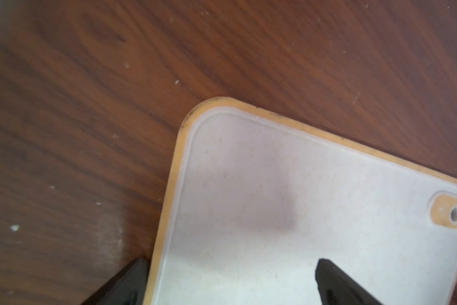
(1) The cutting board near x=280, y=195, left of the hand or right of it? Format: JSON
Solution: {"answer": "right"}
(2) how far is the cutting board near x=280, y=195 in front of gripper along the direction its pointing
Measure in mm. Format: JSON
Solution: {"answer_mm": 27}
